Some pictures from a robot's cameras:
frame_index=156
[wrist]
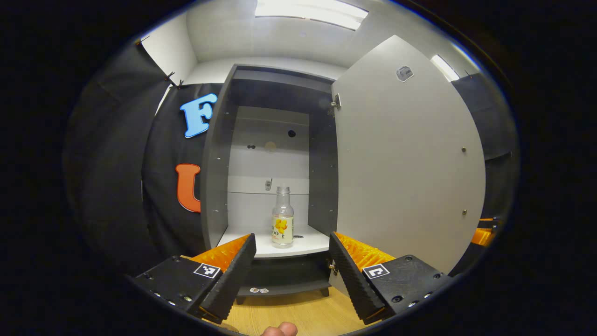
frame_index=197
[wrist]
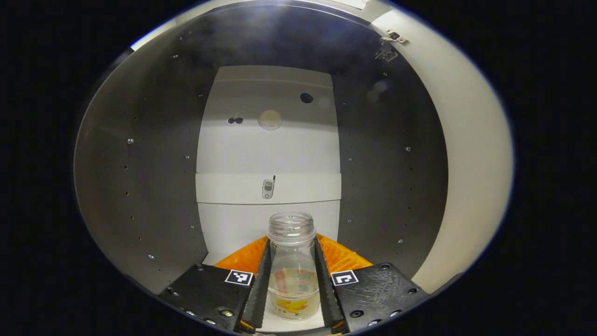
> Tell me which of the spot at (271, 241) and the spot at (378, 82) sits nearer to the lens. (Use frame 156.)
The spot at (378, 82)
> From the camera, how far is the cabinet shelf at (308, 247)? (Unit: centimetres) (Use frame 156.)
35.5 centimeters
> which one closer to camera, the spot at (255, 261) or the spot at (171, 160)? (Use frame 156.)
The spot at (255, 261)
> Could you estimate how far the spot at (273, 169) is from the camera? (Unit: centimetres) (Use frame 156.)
59.8 centimeters
